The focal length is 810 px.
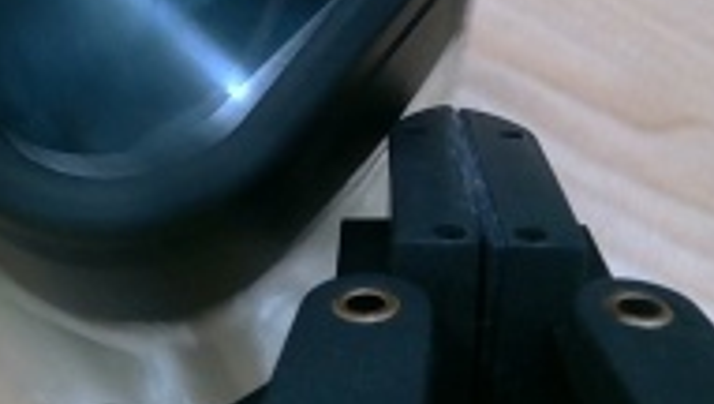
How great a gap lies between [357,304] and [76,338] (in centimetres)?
9.2

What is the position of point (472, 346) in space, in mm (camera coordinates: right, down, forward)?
(12, 15, 84)

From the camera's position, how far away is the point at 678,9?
20.8 centimetres

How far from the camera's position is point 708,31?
0.203 m

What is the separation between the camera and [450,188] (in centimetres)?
9.3

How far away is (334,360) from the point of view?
6.8 centimetres

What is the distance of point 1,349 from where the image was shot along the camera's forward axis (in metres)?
0.151

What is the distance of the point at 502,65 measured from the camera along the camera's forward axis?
0.639ft

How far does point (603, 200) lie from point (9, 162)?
0.400 ft

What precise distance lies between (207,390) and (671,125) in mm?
118

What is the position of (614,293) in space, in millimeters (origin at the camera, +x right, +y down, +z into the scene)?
(24, 9, 76)

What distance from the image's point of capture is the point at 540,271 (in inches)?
3.14

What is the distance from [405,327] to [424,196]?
2.2cm

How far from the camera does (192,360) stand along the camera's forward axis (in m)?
0.149

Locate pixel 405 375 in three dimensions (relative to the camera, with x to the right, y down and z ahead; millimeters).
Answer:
(4, 14, 66)

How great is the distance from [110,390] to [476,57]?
111mm

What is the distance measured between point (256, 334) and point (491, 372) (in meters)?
0.072

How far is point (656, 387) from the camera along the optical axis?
0.208 feet
